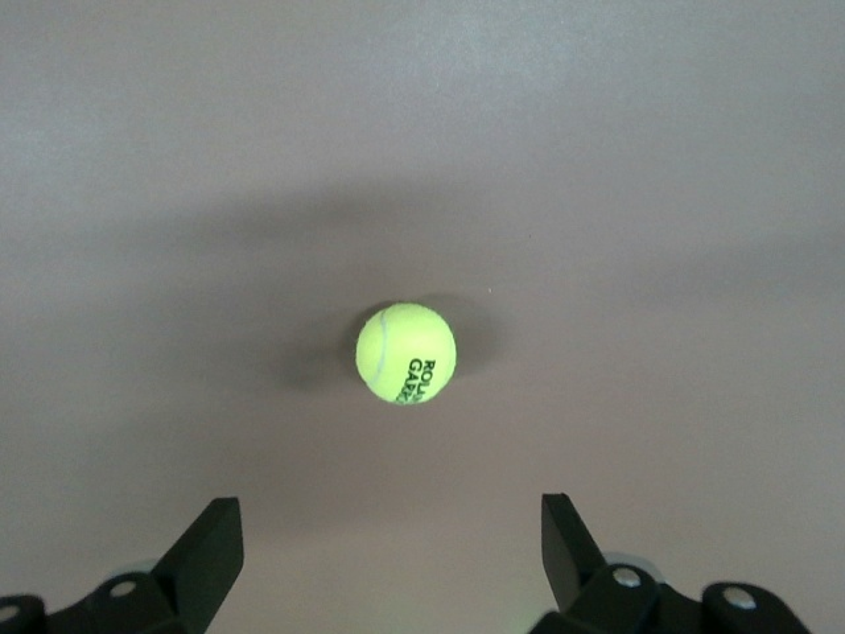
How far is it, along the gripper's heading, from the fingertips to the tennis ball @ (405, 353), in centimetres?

Approx. 16.1 centimetres.

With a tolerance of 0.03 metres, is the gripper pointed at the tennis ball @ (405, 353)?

Yes.

